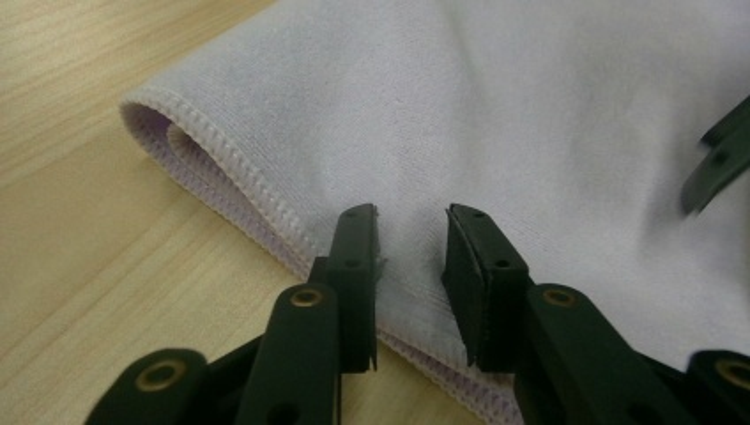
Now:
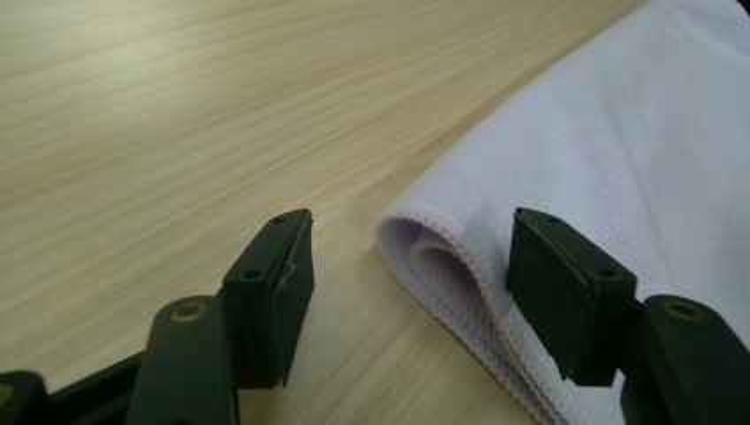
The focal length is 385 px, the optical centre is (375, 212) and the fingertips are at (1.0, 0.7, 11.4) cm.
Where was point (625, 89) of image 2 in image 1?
out of view
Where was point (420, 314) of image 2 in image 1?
[200, 211]
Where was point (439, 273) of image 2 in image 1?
[210, 163]
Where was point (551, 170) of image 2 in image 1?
[352, 45]
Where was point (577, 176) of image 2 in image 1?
[386, 51]
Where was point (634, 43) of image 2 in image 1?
out of view
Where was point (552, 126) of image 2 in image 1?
[362, 1]
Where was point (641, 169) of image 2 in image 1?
[470, 41]
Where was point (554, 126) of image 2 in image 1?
[364, 1]
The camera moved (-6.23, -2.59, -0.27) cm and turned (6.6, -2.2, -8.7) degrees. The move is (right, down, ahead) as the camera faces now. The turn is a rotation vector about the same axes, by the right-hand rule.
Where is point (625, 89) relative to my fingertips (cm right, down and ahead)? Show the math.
In image 1: out of view, so can't triangulate
Depth by eye ≈ 19.5 cm
Right of the camera ≈ 12.8 cm
Down from the camera ≈ -6.3 cm
Offset = (right, down, depth) - fingertips = (12.8, -6.3, 19.5) - (1.0, 0.7, 11.4) = (11.8, -7.0, 8.1) cm
If I closed now, would that point be between the fingertips? no
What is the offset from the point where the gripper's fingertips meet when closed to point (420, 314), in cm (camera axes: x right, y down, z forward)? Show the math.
In image 1: (200, 211)
Lens distortion: small
Corrected for the turn = (200, 211) rotated by (-6.6, 2.2, 8.7) degrees = (216, 230)
Parallax in x = 216 - 420 = -204 px
Pixels from centre = 216 - 375 = -159 px
Depth = (focal length × move right - pixels from centre × move ahead) / parallax = (385 × (-6.23) - (-159) × (-0.27)) / (-204) = (-2398.55 - 42.93) / (-204) = -2441.48 / (-204) = 12.0 cm
Right of the camera = (x - centre x) × depth / focal length = (420 - 375) × 12.0 / 385 = 1.4 cm
Down from the camera = (y - centre y) × depth / focal length = (314 - 212) × 12.0 / 385 = 3.2 cm
Offset = (right, down, depth) - fingertips = (1.4, 3.2, 12.0) - (1.0, 0.7, 11.4) = (0.4, 2.5, 0.6) cm
If I closed now, would that point be between the fingertips? no
